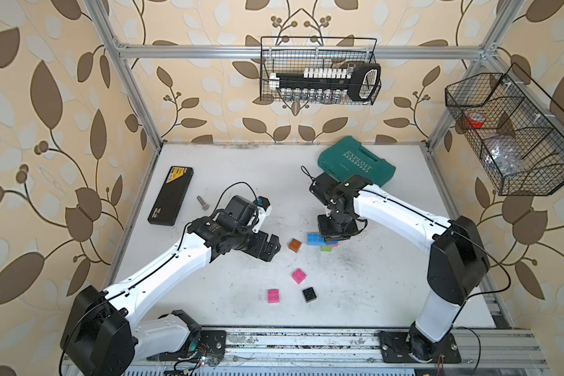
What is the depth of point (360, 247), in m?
0.939
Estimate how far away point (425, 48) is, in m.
0.924
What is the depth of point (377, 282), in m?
0.869
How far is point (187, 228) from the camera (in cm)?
56.7
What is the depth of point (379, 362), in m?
0.740
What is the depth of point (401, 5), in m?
0.838
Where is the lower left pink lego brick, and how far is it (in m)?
(274, 295), 0.825 m
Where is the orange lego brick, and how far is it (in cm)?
(294, 244), 93.0 cm
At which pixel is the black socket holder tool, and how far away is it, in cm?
(361, 82), 84.9 cm
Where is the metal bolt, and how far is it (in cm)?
(206, 206), 102.7 cm
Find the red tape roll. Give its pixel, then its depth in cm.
(476, 120), 81.6 cm
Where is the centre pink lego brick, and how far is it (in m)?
(298, 275), 0.870 m
